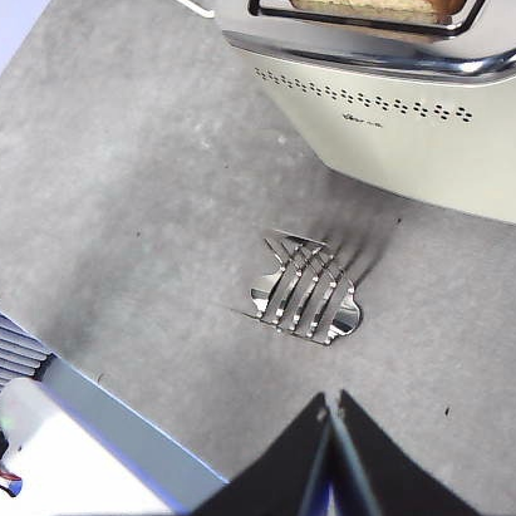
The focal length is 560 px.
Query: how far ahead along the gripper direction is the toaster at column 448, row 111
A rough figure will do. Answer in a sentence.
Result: Depth-wise, along the approach, the toaster at column 448, row 111 lies in front of the fingers by 0.22 meters.
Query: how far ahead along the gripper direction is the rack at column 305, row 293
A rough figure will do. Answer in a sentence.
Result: Depth-wise, along the approach, the rack at column 305, row 293 lies in front of the fingers by 0.35 meters.
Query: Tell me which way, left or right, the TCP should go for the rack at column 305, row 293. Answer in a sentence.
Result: Relative to the end effector, the rack at column 305, row 293 falls on the left.
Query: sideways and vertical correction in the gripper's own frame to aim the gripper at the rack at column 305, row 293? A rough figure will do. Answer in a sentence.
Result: Aligning the claw with the rack at column 305, row 293 in the gripper's own frame takes 0.02 meters to the left and 0.10 meters down.
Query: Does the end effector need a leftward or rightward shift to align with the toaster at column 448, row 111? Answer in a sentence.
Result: Relative to the gripper, the toaster at column 448, row 111 is on the right.
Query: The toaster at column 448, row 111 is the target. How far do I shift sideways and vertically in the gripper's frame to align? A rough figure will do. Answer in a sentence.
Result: In the gripper's own frame, pointing the fingers straight at the toaster at column 448, row 111 calls for a shift of 0.06 meters to the right and 0.05 meters up.
